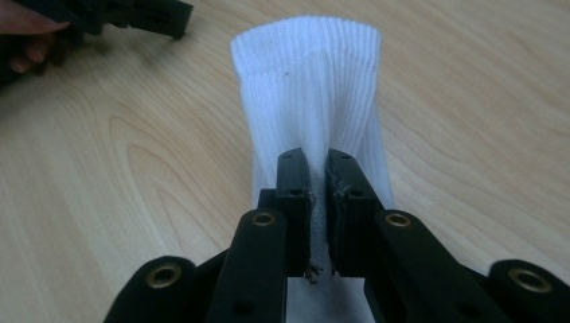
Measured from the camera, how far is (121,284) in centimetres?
14.5

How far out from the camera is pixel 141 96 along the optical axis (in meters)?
0.196

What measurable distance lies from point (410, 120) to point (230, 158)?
10.5 cm

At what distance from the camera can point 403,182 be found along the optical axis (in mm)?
152

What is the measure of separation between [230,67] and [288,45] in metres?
0.097

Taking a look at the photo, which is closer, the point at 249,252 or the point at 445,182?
the point at 249,252

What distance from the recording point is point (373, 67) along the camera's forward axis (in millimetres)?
116

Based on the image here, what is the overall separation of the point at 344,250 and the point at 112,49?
230 mm

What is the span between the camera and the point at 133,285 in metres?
0.056

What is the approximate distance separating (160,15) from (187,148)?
9.3 cm

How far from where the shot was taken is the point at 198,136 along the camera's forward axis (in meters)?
0.177

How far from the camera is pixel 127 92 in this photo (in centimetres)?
19.9

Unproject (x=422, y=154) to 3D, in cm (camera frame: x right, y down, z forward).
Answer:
(7.5, -0.4, 15.7)

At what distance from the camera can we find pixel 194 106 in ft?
0.613

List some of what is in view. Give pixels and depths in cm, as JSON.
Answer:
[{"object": "white ribbed cotton sock", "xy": [309, 101], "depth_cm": 10.1}]

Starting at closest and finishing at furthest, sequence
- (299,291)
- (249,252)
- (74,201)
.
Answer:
1. (249,252)
2. (299,291)
3. (74,201)

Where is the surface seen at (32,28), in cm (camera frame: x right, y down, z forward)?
(-14.9, -7.9, 17.3)

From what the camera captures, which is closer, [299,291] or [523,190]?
[299,291]
